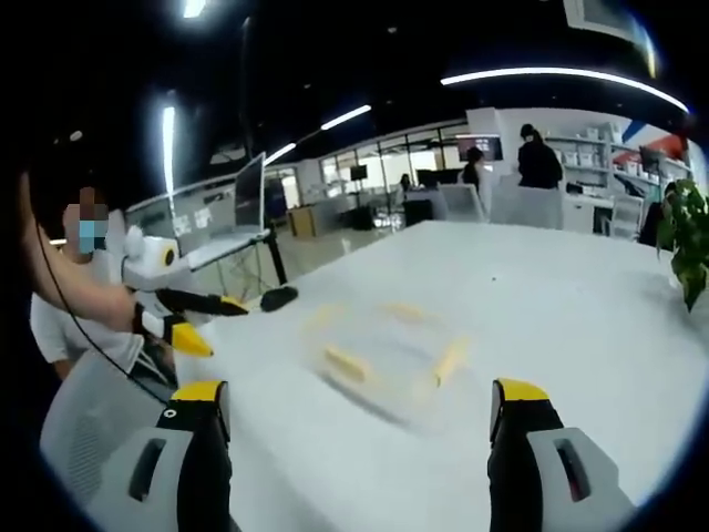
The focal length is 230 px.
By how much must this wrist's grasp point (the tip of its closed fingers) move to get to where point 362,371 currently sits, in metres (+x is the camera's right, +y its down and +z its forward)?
(-0.007, 0.036, 0.077)

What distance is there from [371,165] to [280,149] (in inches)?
88.34

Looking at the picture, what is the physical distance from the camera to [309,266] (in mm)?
3143

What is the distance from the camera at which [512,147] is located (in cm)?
369.4

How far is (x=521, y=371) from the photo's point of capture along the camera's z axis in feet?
0.729

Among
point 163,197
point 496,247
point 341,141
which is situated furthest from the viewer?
point 341,141

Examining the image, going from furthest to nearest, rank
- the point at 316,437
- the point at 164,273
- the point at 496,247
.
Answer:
1. the point at 496,247
2. the point at 164,273
3. the point at 316,437

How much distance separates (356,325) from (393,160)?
5476 mm

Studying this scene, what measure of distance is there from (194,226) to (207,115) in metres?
2.368

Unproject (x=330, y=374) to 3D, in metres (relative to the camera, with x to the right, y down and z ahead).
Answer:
(-0.038, 0.139, 0.300)

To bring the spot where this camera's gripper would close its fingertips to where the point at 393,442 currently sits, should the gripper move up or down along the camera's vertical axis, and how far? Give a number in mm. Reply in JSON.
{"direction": "down", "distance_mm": 113}

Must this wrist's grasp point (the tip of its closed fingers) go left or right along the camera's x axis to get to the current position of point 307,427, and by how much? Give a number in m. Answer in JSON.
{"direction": "left", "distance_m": 0.069}

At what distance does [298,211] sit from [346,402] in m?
4.762

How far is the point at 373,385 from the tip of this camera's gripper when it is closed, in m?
0.164

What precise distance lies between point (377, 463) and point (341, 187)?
215.04 inches

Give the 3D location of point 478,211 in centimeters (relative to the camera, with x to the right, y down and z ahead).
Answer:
(104.8, -54.1, 181.9)

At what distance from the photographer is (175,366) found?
0.334 meters

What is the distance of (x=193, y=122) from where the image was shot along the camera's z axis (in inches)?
96.87

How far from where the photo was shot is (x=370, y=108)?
154.99 inches

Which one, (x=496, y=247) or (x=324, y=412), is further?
(x=496, y=247)

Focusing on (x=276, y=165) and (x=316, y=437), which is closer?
(x=316, y=437)

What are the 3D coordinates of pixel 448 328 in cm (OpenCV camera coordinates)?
(14.1, 8.8, 34.4)

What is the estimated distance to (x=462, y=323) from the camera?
1.146 ft

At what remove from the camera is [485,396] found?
210 mm

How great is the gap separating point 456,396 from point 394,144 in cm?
572.9

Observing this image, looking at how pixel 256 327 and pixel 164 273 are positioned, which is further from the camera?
pixel 256 327

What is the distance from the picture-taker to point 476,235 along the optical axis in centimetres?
80.2
